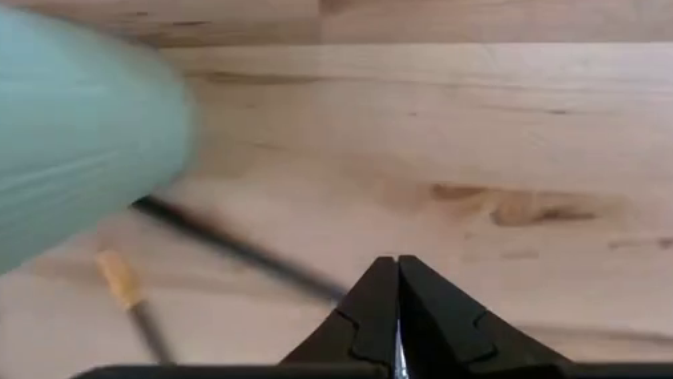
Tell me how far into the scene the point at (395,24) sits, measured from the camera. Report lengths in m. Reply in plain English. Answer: 0.132 m from the camera.
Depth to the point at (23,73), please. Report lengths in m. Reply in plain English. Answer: I'd estimate 0.093 m.
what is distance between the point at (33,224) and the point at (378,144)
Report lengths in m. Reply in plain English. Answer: It's about 0.096 m.
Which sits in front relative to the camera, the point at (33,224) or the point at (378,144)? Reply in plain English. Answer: The point at (33,224) is nearer the lens.
